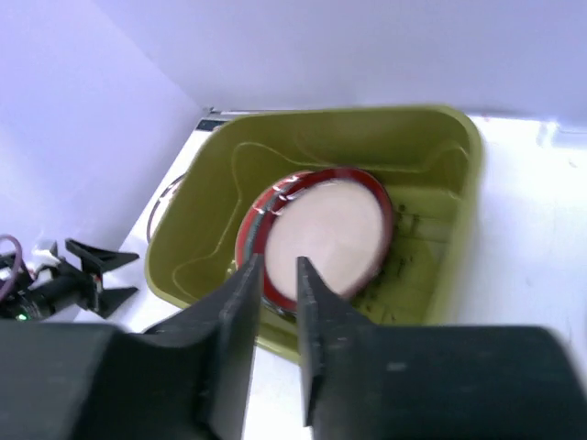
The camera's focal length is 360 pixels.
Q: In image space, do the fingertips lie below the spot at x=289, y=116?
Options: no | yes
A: yes
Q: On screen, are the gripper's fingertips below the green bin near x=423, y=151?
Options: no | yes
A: yes
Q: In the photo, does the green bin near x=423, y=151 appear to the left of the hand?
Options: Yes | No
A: No
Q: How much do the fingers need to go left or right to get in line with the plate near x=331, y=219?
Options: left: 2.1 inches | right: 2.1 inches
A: right: 2.1 inches
